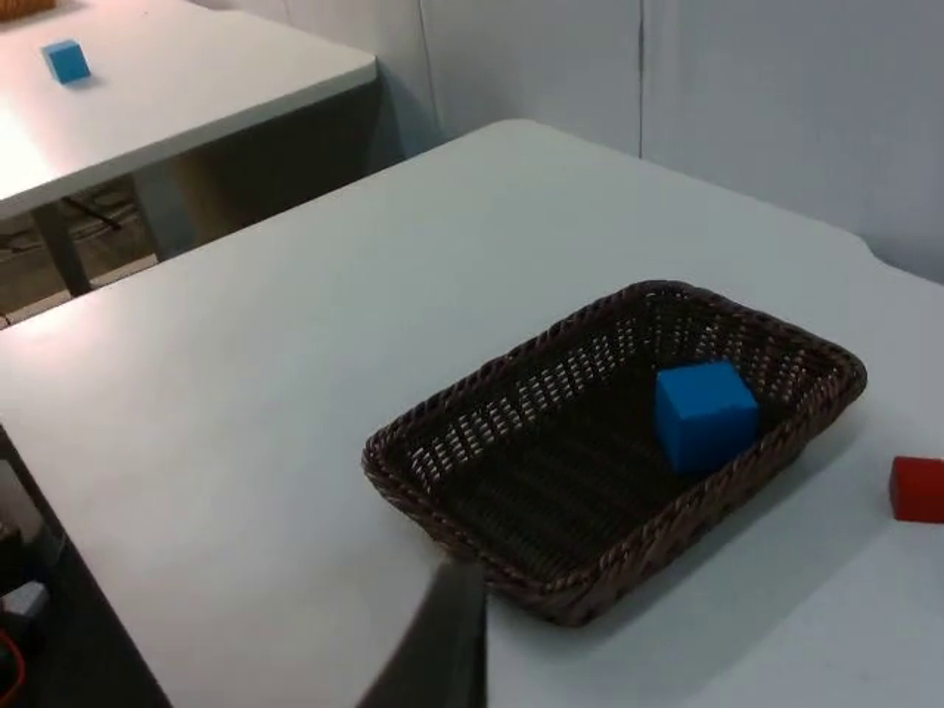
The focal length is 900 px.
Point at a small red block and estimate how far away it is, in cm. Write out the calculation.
Position in the image: (918, 488)
Opposite edges: (916, 457), (916, 521)
Span in pixels = 521 - 457 = 64 px
Real span ≈ 3.9 cm
Distance = focal length * real span / span in pixels = 900 * 3.9 / 64 = 54.8 cm
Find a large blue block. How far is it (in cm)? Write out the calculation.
Position in the image: (707, 415)
Opposite edges: (655, 426), (760, 411)
Span in pixels = sqrt((760 - 655)^2 + (426 - 411)^2) = 106 px
Real span ≈ 7.1 cm
Distance = focal length * real span / span in pixels = 900 * 7.1 / 106 = 60.3 cm
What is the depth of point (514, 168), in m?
1.028
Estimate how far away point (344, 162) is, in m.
1.554
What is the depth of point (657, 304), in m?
0.682
